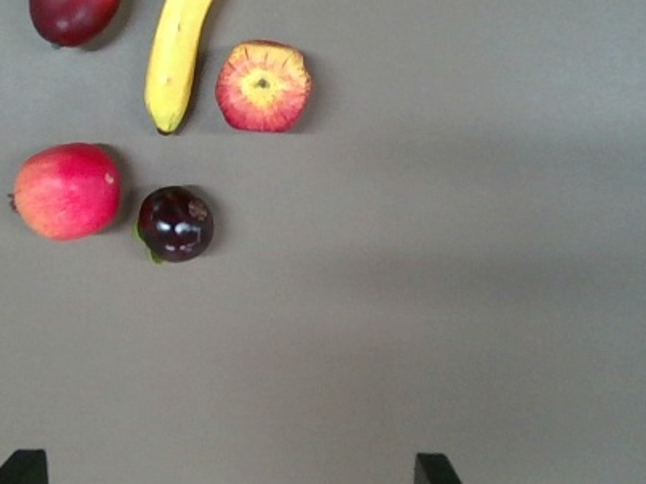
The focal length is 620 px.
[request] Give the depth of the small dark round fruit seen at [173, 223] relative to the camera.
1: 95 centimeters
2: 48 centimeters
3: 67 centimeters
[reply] 2: 48 centimeters
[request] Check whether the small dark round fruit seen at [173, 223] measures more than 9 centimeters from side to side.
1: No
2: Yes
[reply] 1: No
